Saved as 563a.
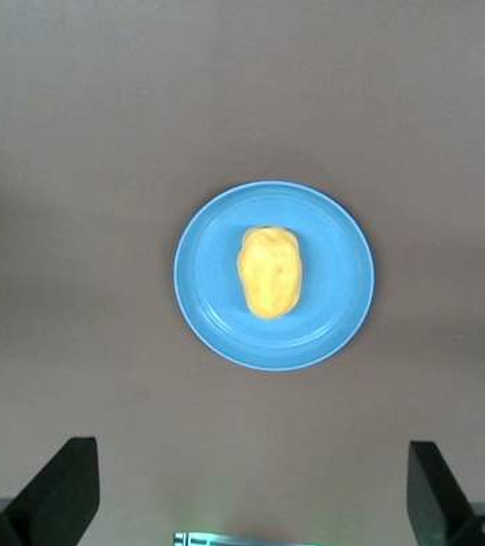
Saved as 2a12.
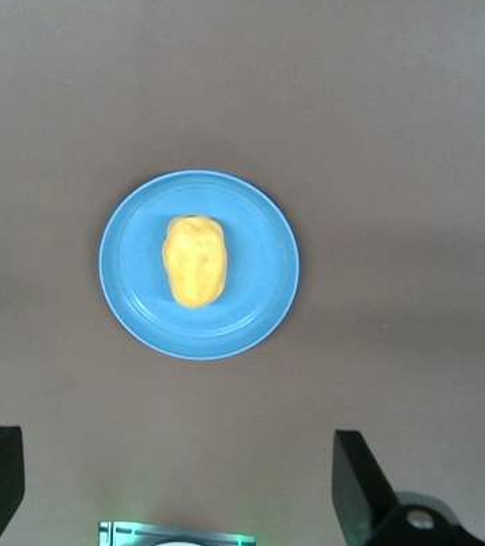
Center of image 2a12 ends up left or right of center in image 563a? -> right
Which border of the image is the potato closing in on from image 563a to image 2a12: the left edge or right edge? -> left edge
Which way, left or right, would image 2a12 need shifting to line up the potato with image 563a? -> right
